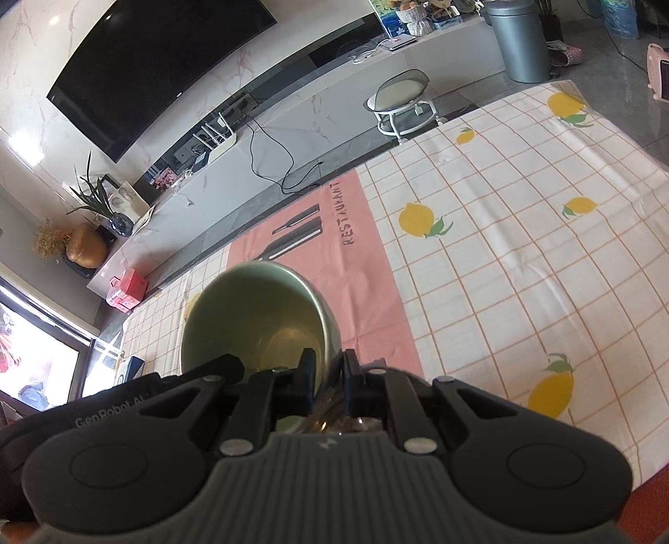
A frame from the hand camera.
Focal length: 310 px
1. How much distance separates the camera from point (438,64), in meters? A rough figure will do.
Approximately 1.11m.
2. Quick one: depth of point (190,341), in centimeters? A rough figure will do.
About 16cm.
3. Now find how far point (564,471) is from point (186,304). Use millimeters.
They're about 641mm apart.
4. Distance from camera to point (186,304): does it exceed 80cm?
no
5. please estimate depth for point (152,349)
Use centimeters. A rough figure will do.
59cm or so.
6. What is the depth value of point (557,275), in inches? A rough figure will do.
That's 10in.
